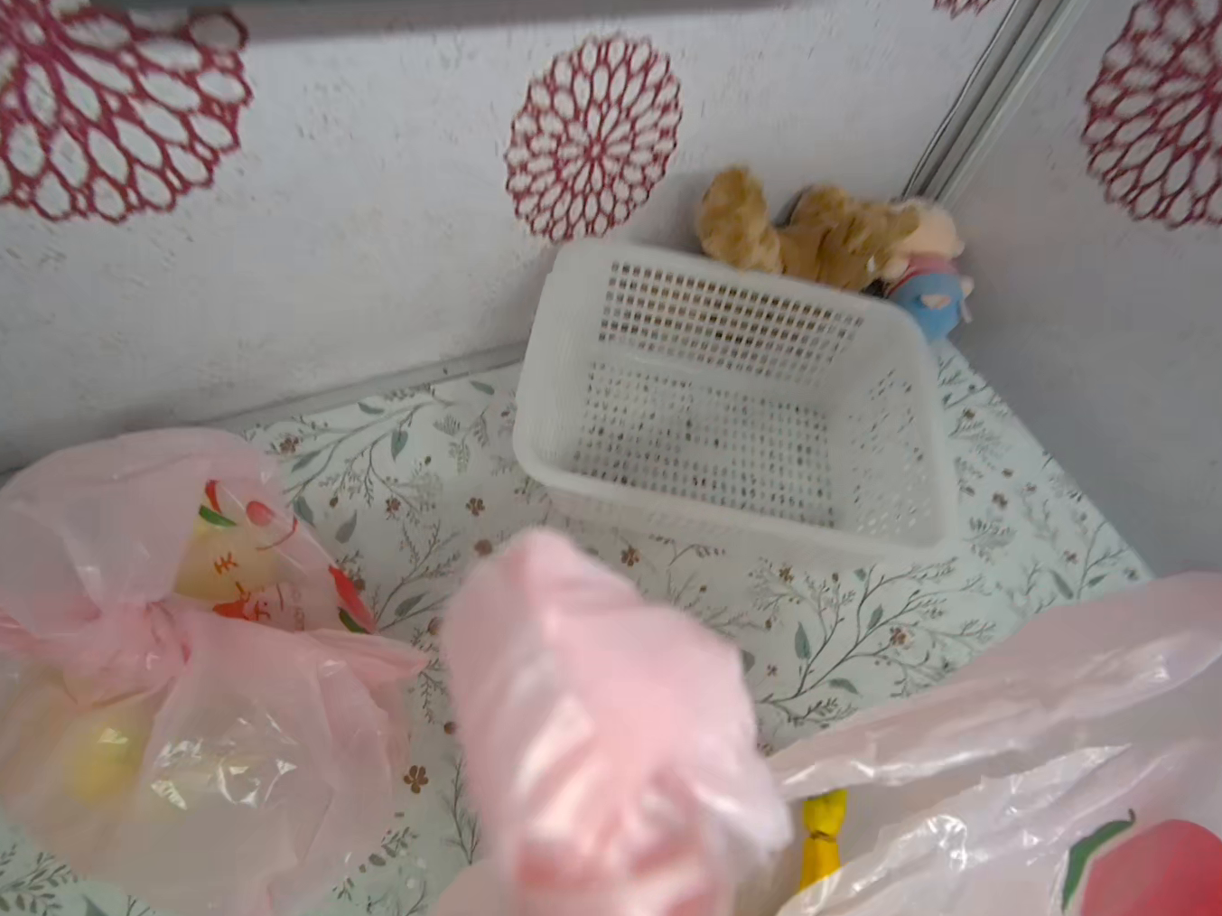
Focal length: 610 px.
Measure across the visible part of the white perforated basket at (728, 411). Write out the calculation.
Actual size ≈ 35.0 cm
Edges: (524, 362), (947, 454)
Size in pixels = √((947 − 524)² + (454 − 362)²) = 433 px
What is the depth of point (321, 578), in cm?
42.0
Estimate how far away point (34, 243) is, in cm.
39.1
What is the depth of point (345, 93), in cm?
40.2
